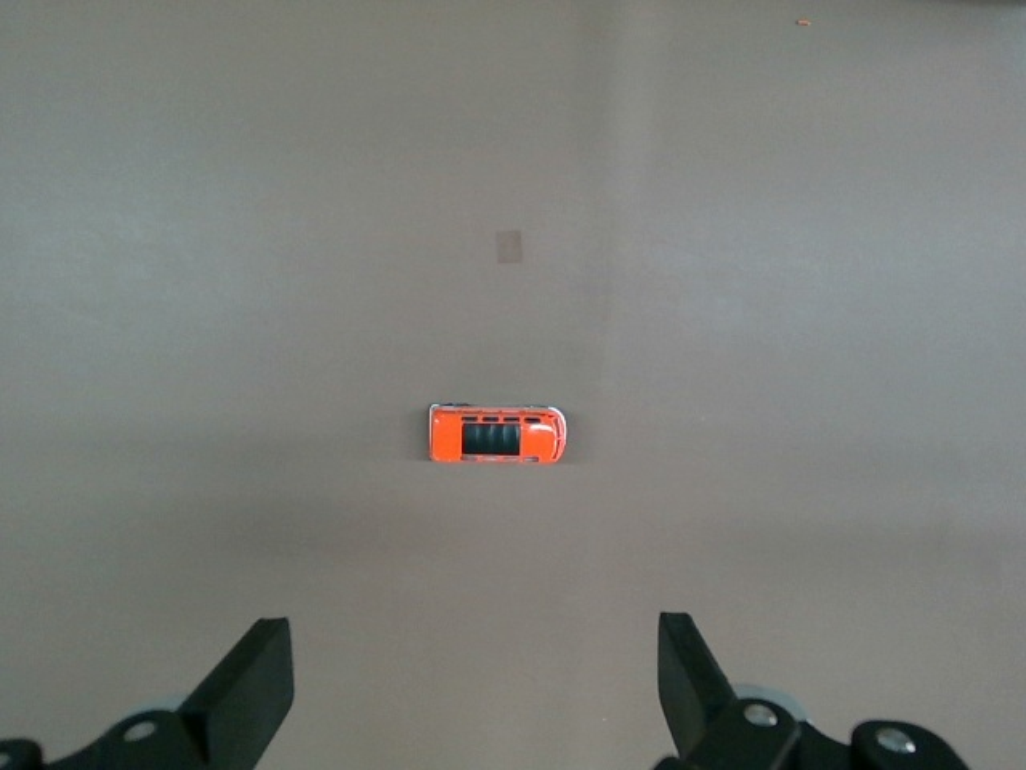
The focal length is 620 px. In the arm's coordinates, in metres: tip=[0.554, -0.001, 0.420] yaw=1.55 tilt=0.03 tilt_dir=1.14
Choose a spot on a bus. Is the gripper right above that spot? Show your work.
Bus: at (497, 433)
Going straight down, the gripper lands at: (496, 421)
Error right in the picture ≈ 0.001 m
Error up in the picture ≈ -0.011 m
Picture right, in the arm's axes = (cos(yaw), sin(yaw)) = (cos(1.55), sin(1.55)) = (0.021, 1.000)
Picture up, in the arm's axes = (-sin(yaw), cos(yaw)) = (-1.000, 0.021)
Move = error right × picture right + error up × picture up = 0.001 × (0.021, 1.000) + (-0.011) × (-1.000, 0.021) = (0.011, 0.001) m
New position = tip + move = (0.554, -0.001) + (0.011, 0.001) = (0.565, 0.000) m
Distance to move = √(0.011² + 0.001²) = 0.011 m
Lined up (within 0.02 m)? 0.011 < 0.02, so yes
